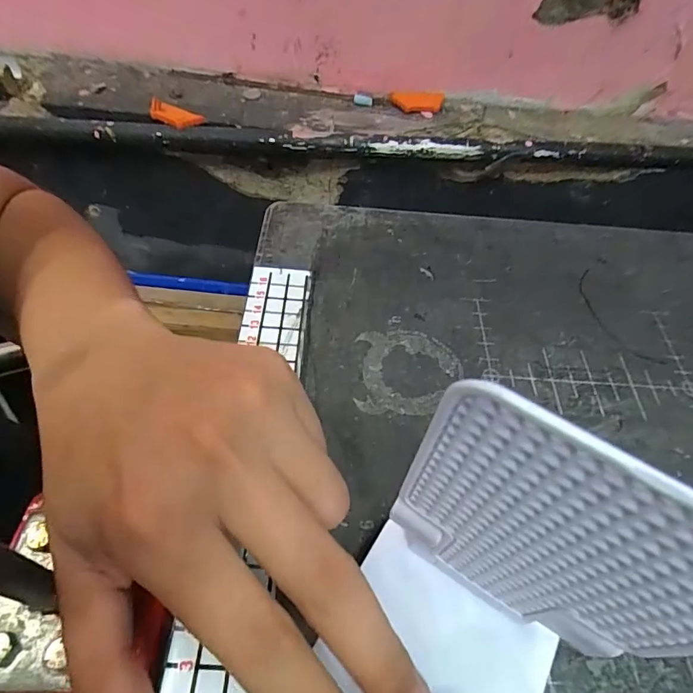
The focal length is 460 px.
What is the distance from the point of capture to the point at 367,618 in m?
0.125

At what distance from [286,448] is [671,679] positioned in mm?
150

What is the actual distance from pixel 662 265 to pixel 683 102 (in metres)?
0.501

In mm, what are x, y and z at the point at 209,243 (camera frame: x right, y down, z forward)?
(-211, -159, 707)

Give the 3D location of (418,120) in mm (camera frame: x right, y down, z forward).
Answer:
(94, -294, 598)

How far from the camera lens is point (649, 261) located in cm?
28.1

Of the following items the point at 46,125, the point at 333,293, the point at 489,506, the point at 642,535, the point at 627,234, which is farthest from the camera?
the point at 46,125

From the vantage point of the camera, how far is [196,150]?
0.588 meters

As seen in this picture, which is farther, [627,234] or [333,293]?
[627,234]

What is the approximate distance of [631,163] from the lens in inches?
22.59

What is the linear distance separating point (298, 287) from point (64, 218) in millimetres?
162

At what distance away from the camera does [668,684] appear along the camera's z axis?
0.153 metres

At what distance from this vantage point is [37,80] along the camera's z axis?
65.0 centimetres

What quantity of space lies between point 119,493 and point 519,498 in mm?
99

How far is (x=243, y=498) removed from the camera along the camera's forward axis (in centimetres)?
12.2

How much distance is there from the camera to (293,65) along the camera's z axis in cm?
65.3

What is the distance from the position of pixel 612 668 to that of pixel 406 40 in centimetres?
78.9

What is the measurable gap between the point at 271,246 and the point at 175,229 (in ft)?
1.587

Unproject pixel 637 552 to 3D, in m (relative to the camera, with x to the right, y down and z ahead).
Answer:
(0.050, 0.036, 0.080)

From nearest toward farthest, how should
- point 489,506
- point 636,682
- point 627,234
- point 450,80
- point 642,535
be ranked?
point 642,535 < point 489,506 < point 636,682 < point 627,234 < point 450,80

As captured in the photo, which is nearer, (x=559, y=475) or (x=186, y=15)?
(x=559, y=475)

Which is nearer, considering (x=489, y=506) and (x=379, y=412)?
(x=489, y=506)

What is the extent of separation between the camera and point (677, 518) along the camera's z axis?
6.7cm
